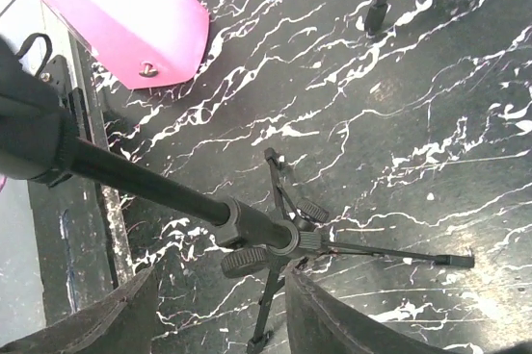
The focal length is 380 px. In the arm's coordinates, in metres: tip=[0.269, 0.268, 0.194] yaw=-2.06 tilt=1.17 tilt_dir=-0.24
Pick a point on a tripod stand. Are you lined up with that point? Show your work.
Tripod stand: at (246, 257)
Going straight down, the gripper lands at: (333, 298)
Offset right in the picture: about -0.009 m
Offset up in the picture: about 0.015 m
Picture right, in the arm's axes = (cos(yaw), sin(yaw)) = (cos(-2.06), sin(-2.06)) = (-0.470, -0.883)
Picture up, in the arm's axes = (-sin(yaw), cos(yaw)) = (0.883, -0.470)
Move = offset right * picture right + offset up * picture up = -0.009 * (-0.470, -0.883) + 0.015 * (0.883, -0.470) = (0.017, 0.001) m
Goal = tip + move = (0.269, 0.268) + (0.017, 0.001) = (0.286, 0.269) m
Distance to move = sqrt(0.017^2 + 0.001^2) = 0.017 m
Lined up (within 0.02 m)? 0.017 < 0.02, so yes
